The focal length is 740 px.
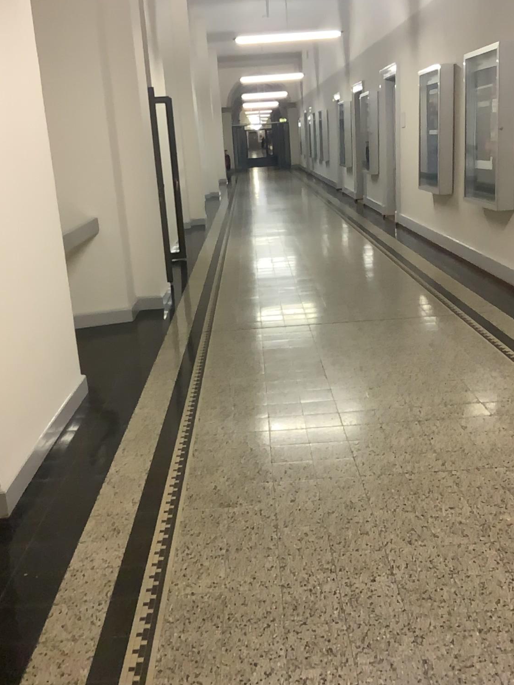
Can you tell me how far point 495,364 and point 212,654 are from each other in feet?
10.0

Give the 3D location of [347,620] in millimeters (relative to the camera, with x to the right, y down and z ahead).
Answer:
(291, 891, 2420)

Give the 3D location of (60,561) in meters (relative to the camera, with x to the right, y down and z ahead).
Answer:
(-0.75, 0.83, 2.87)

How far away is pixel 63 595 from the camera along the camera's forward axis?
2.65 m

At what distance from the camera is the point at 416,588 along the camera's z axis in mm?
2557

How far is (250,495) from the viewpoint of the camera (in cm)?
328

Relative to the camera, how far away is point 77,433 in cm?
411

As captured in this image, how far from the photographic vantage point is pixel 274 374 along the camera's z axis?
485cm

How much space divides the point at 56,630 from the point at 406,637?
112 centimetres

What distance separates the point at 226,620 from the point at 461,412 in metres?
2.05

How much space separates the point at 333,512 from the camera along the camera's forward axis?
308 cm

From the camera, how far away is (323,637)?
235 centimetres

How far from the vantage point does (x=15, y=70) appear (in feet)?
12.1

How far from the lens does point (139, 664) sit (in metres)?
2.29

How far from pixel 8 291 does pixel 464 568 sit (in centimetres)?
231

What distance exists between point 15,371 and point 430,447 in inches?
79.7

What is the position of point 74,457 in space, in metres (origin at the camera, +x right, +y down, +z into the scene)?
(-0.93, 0.58, 3.79)
